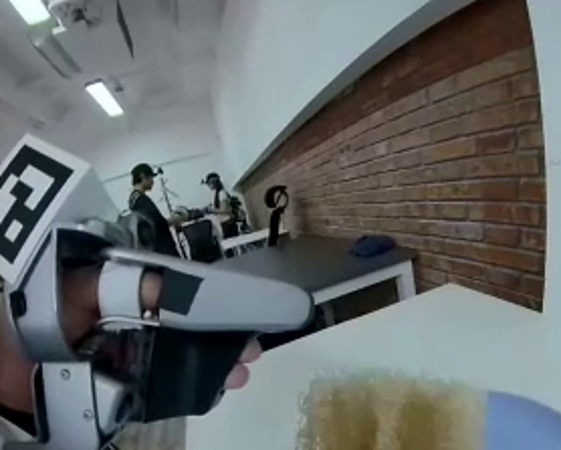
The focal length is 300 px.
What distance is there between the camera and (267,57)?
1.923m

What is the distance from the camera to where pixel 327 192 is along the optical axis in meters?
1.801

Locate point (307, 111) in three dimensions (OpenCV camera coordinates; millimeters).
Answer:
(117, -572, 1594)

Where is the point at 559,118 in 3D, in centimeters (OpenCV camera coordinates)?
(37.1, -18.5, 32.2)

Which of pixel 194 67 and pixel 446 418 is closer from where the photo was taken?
pixel 446 418

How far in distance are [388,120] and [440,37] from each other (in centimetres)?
36.5

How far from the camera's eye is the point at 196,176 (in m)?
4.951

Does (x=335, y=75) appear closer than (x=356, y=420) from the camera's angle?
No

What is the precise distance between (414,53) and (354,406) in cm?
104.7

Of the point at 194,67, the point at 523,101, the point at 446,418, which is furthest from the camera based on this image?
the point at 194,67

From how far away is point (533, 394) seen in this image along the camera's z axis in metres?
0.225

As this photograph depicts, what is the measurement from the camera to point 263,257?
1.770 meters

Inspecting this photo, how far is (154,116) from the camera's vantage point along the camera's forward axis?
469.5 centimetres

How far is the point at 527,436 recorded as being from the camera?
16.3 centimetres

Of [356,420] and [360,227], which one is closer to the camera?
[356,420]

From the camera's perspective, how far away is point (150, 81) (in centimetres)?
451.7

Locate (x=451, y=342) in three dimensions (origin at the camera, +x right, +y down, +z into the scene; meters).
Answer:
(0.259, 0.176, 0.395)

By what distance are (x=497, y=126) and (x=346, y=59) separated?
1.899 feet

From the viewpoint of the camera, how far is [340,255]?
129.2 centimetres

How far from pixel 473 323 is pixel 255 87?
229.4cm

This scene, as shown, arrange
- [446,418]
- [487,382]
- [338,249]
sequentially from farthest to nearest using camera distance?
[338,249], [487,382], [446,418]

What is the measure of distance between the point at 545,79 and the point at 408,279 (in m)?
0.847

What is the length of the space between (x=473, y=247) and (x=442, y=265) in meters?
0.166
